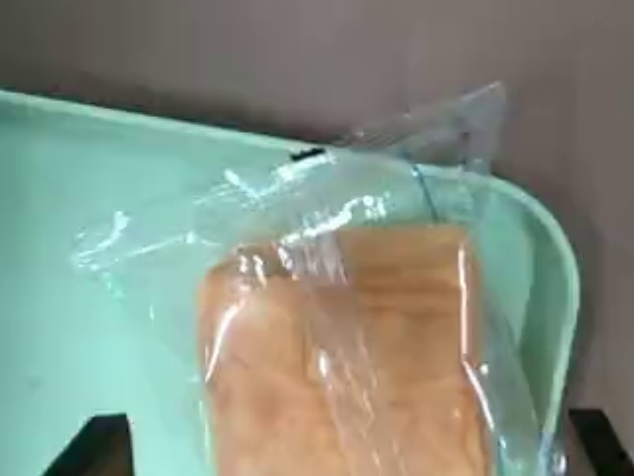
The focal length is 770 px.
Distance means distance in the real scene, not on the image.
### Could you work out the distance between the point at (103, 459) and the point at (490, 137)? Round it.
That's roughly 14 centimeters.

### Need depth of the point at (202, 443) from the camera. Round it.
It's 26 centimeters away.

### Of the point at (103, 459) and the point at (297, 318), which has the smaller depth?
The point at (103, 459).

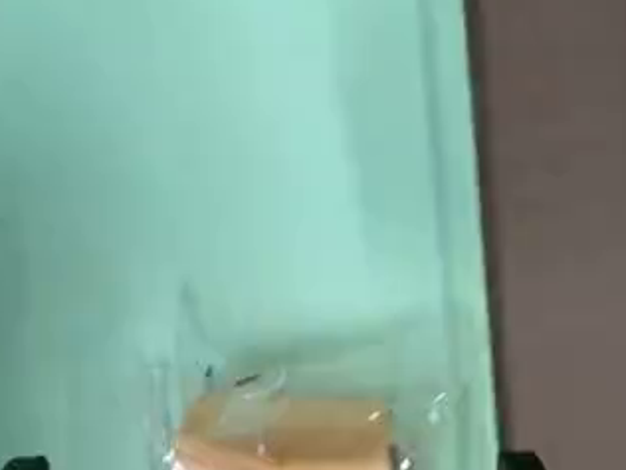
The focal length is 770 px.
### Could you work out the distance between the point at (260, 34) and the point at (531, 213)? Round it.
That's roughly 11 centimeters.

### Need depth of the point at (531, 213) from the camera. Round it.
It's 27 centimeters away.

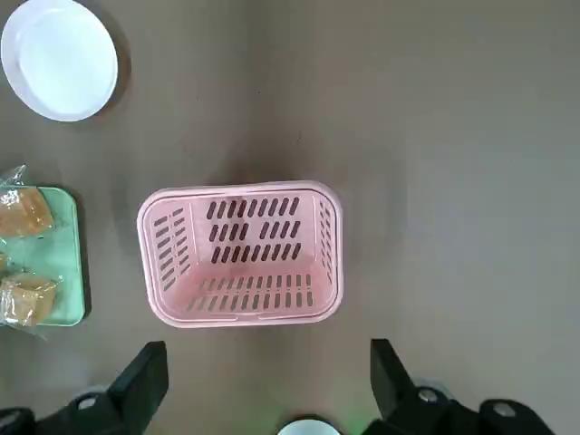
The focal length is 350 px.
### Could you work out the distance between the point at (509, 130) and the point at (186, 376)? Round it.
That's roughly 74 centimeters.

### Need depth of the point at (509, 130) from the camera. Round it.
It's 57 centimeters away.

